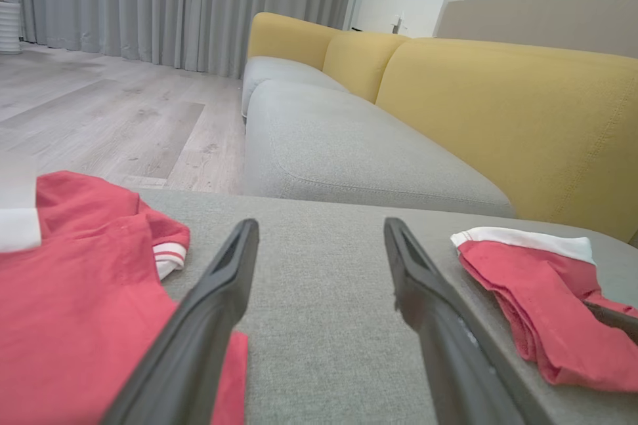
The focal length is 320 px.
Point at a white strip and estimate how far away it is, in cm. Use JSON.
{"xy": [574, 248], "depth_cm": 29.7}
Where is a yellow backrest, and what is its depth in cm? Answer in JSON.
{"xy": [568, 122], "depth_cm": 66.2}
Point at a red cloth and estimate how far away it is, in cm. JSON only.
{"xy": [31, 324], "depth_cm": 13.1}
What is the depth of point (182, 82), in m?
2.574
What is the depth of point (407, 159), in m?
0.700
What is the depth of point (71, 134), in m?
1.276
